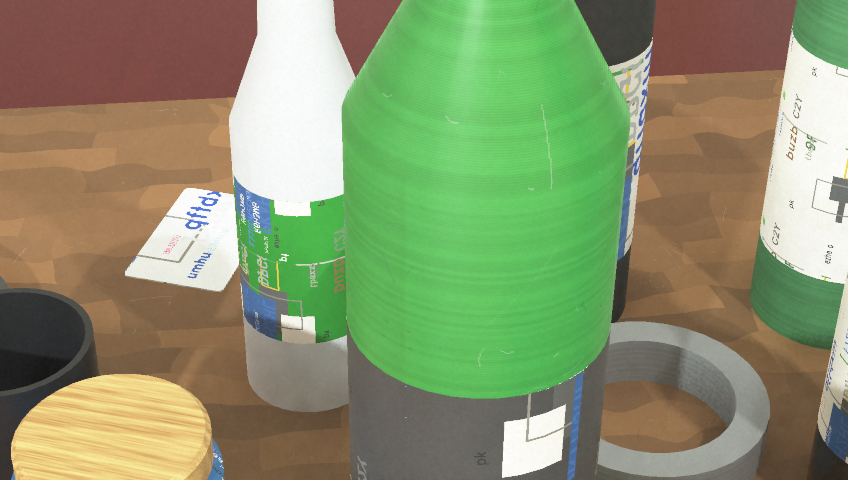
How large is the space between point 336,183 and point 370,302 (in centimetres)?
16.9

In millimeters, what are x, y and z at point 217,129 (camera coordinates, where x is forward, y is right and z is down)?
(913, -122, -65)

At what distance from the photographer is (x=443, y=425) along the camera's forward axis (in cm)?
48.8

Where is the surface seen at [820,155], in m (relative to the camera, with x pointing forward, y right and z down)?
(0.695, 0.178, -0.038)

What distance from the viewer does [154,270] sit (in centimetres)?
79.5

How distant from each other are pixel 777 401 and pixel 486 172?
33.1cm

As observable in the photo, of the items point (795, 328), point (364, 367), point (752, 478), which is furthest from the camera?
point (795, 328)

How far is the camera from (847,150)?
686 millimetres

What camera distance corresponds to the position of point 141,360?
0.737 meters

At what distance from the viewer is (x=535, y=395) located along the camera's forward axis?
0.483 meters

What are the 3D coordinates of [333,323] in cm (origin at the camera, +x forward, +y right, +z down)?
(68.1, -4.0, 3.7)

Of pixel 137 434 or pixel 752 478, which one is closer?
pixel 137 434

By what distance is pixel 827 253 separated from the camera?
2.356 ft

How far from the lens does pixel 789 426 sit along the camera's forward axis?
2.302 ft

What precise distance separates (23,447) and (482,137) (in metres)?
0.204

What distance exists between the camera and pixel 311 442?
0.690 m

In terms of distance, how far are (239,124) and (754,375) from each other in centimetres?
25.5

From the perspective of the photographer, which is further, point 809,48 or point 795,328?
point 795,328

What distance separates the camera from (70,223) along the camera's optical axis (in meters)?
0.831

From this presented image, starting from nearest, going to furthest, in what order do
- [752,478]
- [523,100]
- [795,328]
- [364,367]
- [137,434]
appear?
[523,100] → [364,367] → [137,434] → [752,478] → [795,328]

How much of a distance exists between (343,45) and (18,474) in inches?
75.17

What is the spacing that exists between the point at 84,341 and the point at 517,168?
25.0 cm

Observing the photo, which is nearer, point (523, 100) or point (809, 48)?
point (523, 100)
